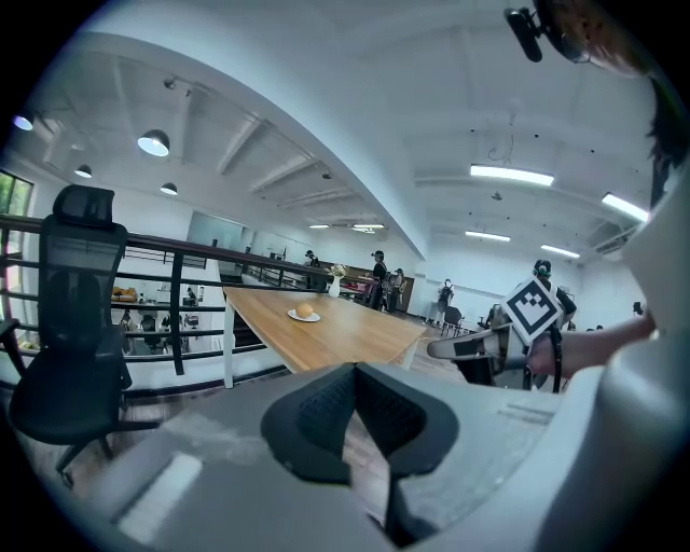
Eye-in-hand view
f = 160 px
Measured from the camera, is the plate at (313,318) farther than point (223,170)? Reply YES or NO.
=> NO.
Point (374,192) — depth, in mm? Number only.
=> 2070
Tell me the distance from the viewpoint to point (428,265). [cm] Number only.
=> 525.5
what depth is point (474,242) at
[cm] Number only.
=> 447.9
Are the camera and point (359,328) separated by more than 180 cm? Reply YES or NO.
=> NO.
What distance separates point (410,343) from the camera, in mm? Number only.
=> 717
